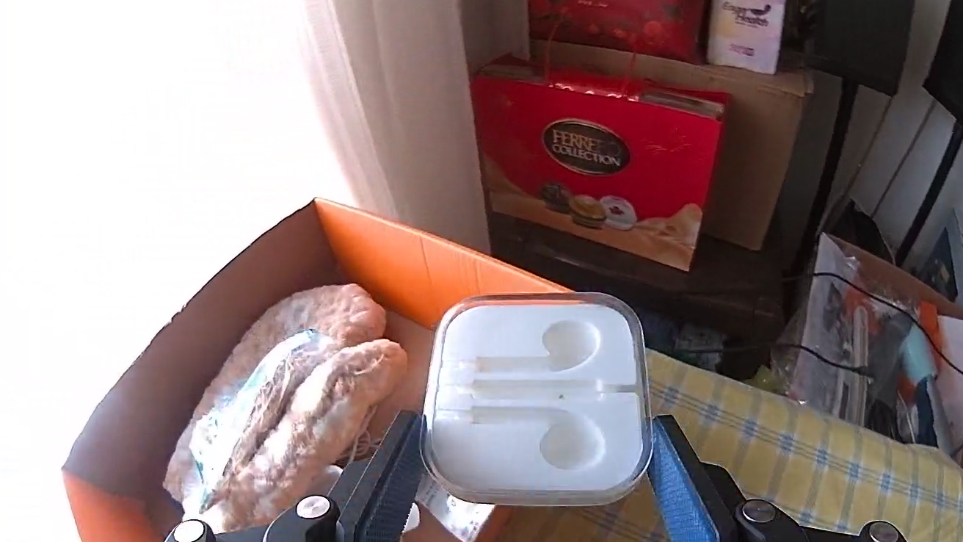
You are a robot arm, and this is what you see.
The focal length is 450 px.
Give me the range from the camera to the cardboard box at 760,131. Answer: Roughly 0.486 meters from the viewpoint.
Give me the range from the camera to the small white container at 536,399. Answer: Roughly 0.117 meters from the viewpoint.
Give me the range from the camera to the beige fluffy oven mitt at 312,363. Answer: Roughly 0.212 meters from the viewpoint.
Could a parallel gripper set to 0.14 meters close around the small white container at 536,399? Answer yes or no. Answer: Yes
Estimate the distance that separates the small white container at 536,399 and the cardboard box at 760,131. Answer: ~0.522 meters
